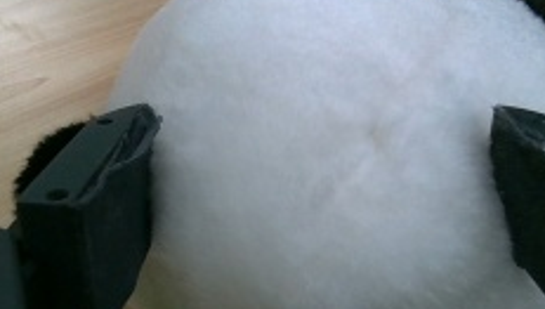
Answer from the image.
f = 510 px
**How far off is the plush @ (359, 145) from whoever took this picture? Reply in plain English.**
I'd say 10.8 centimeters.

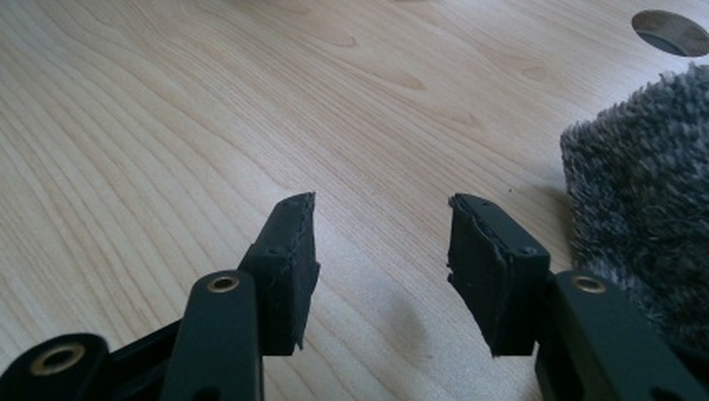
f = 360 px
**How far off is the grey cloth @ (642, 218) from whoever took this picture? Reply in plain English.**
I'd say 12.4 centimeters.

